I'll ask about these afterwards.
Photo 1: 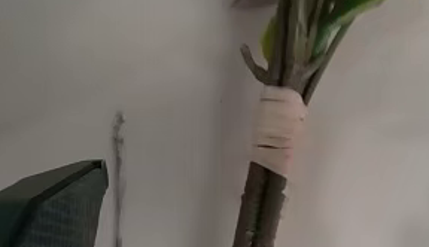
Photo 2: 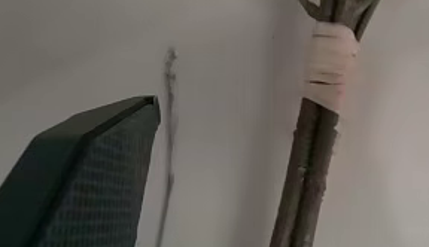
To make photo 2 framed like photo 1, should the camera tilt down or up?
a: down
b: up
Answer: b
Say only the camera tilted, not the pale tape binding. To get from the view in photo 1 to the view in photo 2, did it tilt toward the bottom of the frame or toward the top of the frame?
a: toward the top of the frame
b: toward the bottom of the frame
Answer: b
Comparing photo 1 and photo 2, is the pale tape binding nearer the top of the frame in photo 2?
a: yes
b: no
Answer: a
